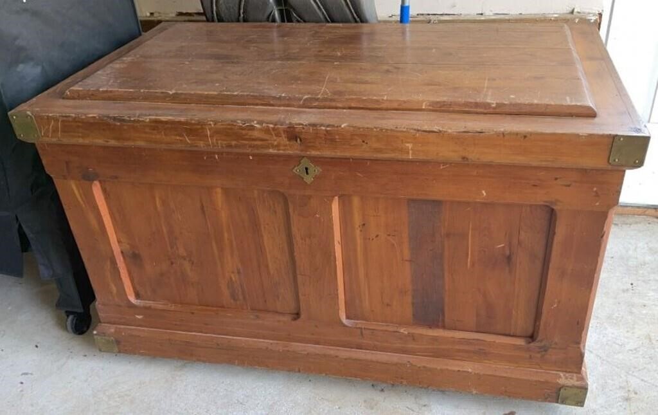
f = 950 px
From one end to the other, the wooden chest is roughly 3.1 ft.
The real-world length of the chest lid at x=356, y=92 comes to approximately 3.3 ft.
Measured point to point, the wooden chest at x=347, y=197 and the brass corner bracket at x=628, y=150 are 1.5 ft apart.
